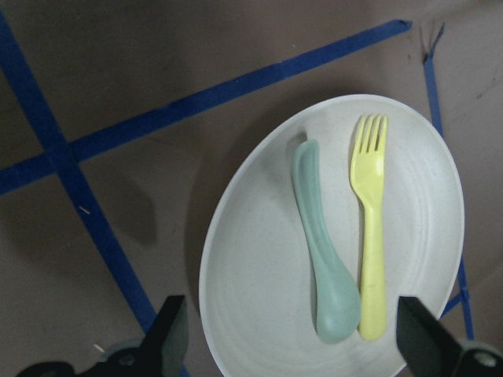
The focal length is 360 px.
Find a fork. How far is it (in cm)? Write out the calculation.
Location: (371, 236)
Opposite edges: (367, 339), (368, 115)
Size in pixels = sqrt((368 - 367)**2 + (339 - 115)**2) = 224 px
Real size ~ 15.9 cm
Distance from the camera = focal length * real size / size in pixels = 360 * 15.9 / 224 = 25.6 cm
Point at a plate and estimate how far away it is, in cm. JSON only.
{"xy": [259, 267], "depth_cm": 22.6}
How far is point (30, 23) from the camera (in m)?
0.155
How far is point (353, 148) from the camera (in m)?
0.235
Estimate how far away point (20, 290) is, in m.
0.169
